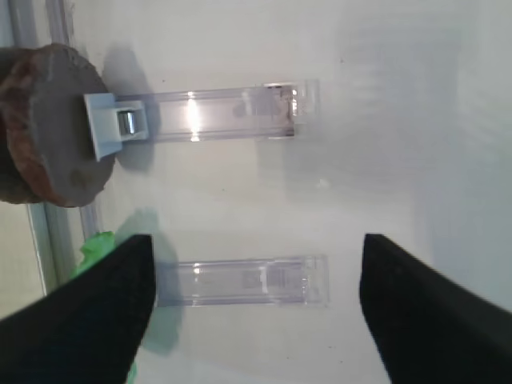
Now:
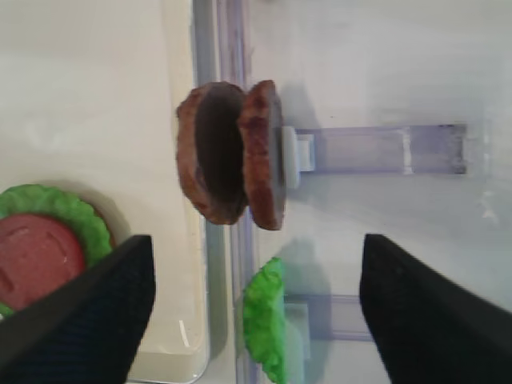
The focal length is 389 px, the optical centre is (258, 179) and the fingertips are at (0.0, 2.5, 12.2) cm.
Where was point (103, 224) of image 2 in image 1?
out of view
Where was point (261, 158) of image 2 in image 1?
[20, 134]
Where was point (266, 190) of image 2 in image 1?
[38, 166]
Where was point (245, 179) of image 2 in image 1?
[13, 157]
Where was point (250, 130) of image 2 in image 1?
[5, 103]
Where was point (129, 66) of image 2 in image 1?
out of view
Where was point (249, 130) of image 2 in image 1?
[4, 103]
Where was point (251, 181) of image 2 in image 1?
[18, 158]
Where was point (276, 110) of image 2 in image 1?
[73, 76]
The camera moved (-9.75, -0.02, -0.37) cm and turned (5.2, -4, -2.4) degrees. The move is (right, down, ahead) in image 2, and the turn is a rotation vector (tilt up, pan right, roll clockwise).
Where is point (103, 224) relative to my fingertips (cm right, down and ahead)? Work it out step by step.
Same point in image 1: out of view, so can't triangulate
Estimated depth ~ 29.5 cm
Right of the camera ~ -11.6 cm
Down from the camera ~ 3.3 cm
Offset = (right, down, depth) - fingertips = (-11.6, 3.3, 29.5) - (0.0, 2.5, 12.2) = (-11.6, 0.8, 17.3) cm
If I closed now, would that point be between the fingertips? no
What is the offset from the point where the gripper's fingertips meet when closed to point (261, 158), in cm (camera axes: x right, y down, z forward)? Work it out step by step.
Same point in image 1: (20, 134)
Lens distortion: small
Without the rotation = (20, 134) rotated by (-5.2, 4, 2.4) degrees = (59, 162)
Disparity in x = 59 - 261 = -202 px
Pixels from centre = 59 - 258 = -199 px
Depth = (focal length * move right - pixels from centre * move ahead) / disparity = (389 * (-9.75) - (-199) * (-0.37)) / (-202) = (-3792.75 - 73.63) / (-202) = -3866.38 / (-202) = 19.1 cm
Right of the camera = (x - centre x) * depth / focal length = (261 - 258) * 19.1 / 389 = 0.1 cm
Down from the camera = (y - centre y) * depth / focal length = (158 - 179) * 19.1 / 389 = -1.0 cm
Offset = (right, down, depth) - fingertips = (0.1, -1.0, 19.1) - (0.0, 2.5, 12.2) = (0.1, -3.5, 6.9) cm
If I closed now, would that point be between the fingertips? no
